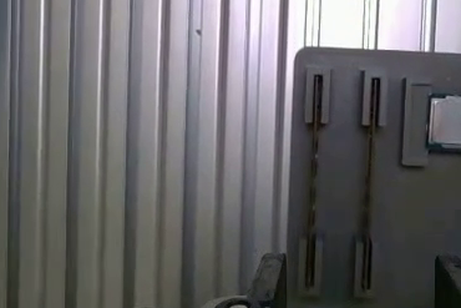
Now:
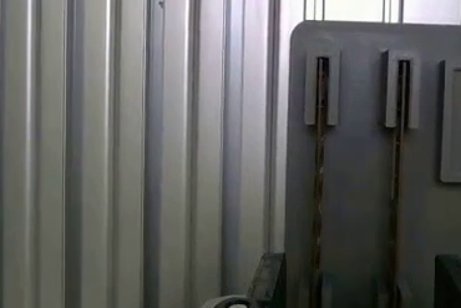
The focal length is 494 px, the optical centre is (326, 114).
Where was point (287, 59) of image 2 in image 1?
[291, 75]
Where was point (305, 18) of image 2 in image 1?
[305, 44]
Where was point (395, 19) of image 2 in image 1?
[372, 44]
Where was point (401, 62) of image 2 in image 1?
[374, 79]
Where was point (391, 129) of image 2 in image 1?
[366, 126]
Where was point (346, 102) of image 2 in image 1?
[335, 107]
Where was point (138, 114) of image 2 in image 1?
[182, 114]
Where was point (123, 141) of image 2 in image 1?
[170, 134]
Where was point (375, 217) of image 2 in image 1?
[355, 191]
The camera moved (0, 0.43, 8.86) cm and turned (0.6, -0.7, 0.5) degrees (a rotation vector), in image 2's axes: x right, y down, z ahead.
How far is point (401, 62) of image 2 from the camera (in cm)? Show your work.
Match in image 1: (374, 79)
Lens distortion: small
With the camera's turn undone = (374, 79) rotated by (-0.6, 0.7, -0.5) degrees = (380, 84)
Disparity in y = 84 - 62 = 22 px
Pixels from centre = 84 - 114 = -30 px
Depth = (focal length * move down - pixels from centre * move ahead) / disparity = (494 * 0.43 - (-30) * 8.86) / 22 = (212.42 - (-265.8)) / 22 = 478.22 / 22 = 21.7 cm
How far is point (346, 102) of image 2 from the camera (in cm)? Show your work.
Match in image 1: (335, 107)
Lens distortion: small
With the camera's turn undone = (335, 107) rotated by (-0.6, 0.7, -0.5) degrees = (341, 112)
Disparity in y = 112 - 102 = 10 px
Pixels from centre = 112 - 114 = -2 px
Depth = (focal length * move down - pixels from centre * move ahead) / disparity = (494 * 0.43 - (-2) * 8.86) / 10 = (212.42 - (-17.72)) / 10 = 230.14 / 10 = 23.0 cm
